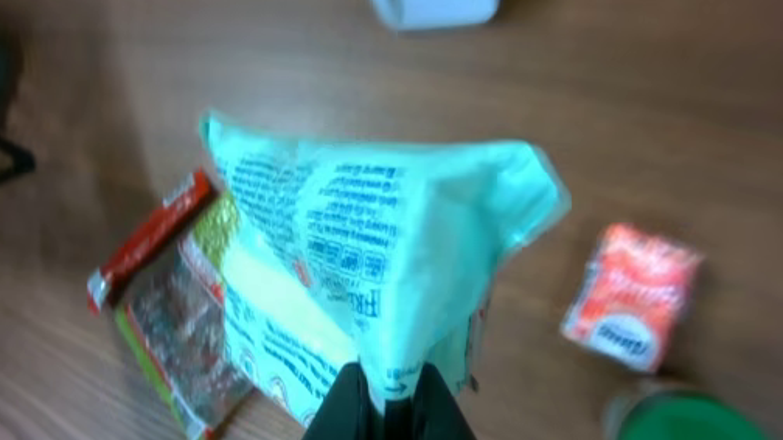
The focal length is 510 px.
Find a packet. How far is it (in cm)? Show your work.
Pixel: (623, 313)
Opposite edges: (606, 354), (658, 237)
Size in the image = sqrt((658 - 606)^2 + (354 - 237)^2) = 128 px
Real size: about 7.3 cm
Depth = focal length * real size / size in the image = 510 * 7.3 / 128 = 29.1 cm
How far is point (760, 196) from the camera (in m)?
0.298
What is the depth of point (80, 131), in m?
0.494
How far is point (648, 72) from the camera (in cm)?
33.1
